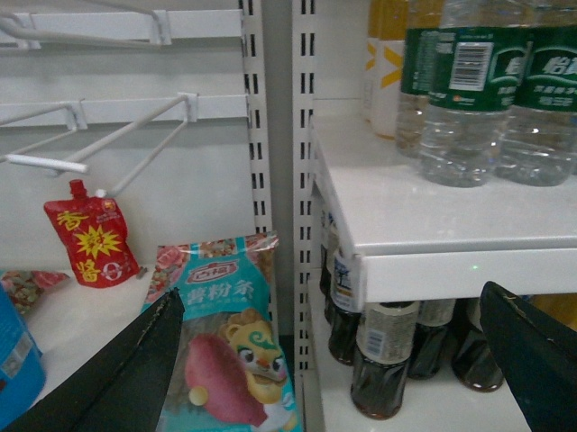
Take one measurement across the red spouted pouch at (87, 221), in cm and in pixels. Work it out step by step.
Actual size ≈ 17.3 cm
Edge pixels: (70, 182), (116, 284)
Size in the image = sqrt((116 - 70)^2 + (284 - 182)^2) = 112 px
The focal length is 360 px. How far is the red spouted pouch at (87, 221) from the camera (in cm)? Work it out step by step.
Distance from the camera = focal length * actual size / size in the image = 360 * 17.3 / 112 = 55.6 cm
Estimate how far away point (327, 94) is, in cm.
51.9
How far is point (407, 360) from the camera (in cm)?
39.1
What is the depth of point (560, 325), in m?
0.080
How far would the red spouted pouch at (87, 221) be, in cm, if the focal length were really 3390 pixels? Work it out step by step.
Distance from the camera = focal length * actual size / size in the image = 3390 * 17.3 / 112 = 523.6 cm
